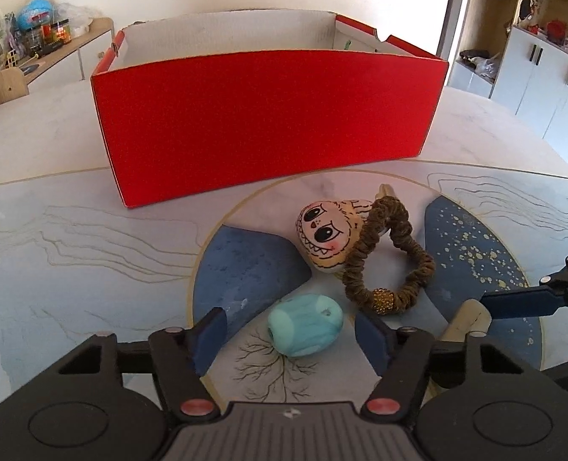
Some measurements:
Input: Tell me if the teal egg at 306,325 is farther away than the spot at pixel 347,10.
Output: no
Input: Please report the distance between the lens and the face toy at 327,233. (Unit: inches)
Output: 7.2 in
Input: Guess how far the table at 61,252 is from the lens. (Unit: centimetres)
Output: 19.0 cm
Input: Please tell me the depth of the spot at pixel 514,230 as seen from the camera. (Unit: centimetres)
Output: 23.7 cm
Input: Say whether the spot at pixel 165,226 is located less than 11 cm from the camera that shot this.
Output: no
